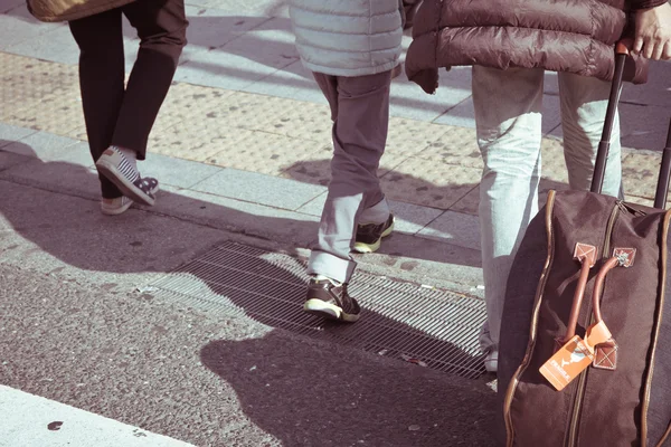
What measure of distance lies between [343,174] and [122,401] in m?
1.06

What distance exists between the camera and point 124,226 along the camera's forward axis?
4617 millimetres

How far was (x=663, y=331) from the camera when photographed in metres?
2.53

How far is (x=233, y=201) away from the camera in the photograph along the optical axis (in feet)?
15.7

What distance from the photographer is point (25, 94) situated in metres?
6.27

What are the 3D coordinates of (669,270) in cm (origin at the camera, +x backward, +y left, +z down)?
(-257, -80, 11)

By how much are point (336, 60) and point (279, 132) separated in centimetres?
204

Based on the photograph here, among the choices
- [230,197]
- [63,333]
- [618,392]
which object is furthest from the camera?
[230,197]

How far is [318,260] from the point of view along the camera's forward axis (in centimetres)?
368

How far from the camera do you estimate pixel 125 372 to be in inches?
136

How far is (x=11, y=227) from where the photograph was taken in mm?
4641

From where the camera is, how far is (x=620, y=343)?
2.49 metres

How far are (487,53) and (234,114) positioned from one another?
3.16 m

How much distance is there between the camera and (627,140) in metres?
5.08

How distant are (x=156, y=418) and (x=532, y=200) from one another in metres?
1.28

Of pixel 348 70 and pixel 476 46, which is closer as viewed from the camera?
pixel 476 46

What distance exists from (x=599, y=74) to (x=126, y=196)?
7.78ft

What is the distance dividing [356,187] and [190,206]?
1309mm

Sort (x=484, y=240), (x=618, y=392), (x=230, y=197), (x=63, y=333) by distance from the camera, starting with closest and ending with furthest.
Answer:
(x=618, y=392)
(x=484, y=240)
(x=63, y=333)
(x=230, y=197)

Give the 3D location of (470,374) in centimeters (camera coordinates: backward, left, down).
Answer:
(-340, -43, 48)

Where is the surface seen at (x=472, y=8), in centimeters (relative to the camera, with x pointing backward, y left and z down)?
(-279, -36, -56)

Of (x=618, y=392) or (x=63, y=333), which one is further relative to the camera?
(x=63, y=333)
